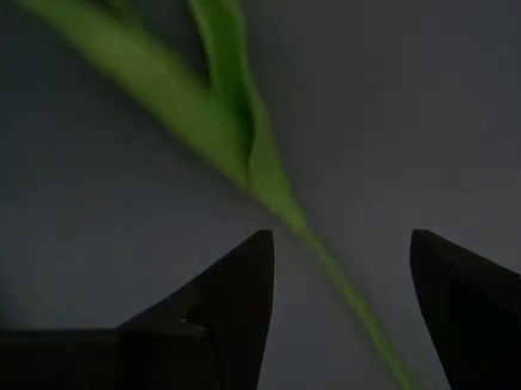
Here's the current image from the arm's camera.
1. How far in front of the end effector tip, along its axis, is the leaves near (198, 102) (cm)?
In the gripper's forward direction, the gap from the tips to the leaves near (198, 102) measures 3.8 centimetres.
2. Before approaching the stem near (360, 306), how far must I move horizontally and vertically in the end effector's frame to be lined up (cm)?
To center the stem near (360, 306) on the tool axis, the gripper moves 1.5 centimetres to the right and 6.9 centimetres down.
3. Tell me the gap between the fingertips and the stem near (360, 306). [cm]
Measured at the fingertips, my distance to the stem near (360, 306) is 9.4 centimetres.
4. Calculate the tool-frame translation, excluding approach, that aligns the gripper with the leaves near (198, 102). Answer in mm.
The sideways and vertical offset from the gripper's axis to the leaves near (198, 102) is 48 millimetres to the left and 34 millimetres up.
